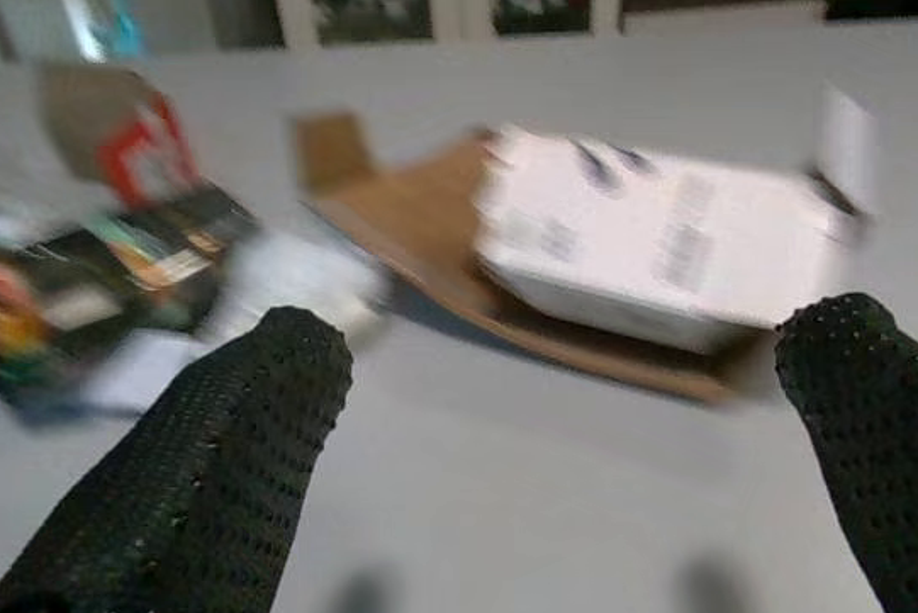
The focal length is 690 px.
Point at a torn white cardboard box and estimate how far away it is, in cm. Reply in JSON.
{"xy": [677, 252], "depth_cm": 21.0}
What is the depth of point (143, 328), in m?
0.216
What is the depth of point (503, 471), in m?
0.186
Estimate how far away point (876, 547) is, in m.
0.081
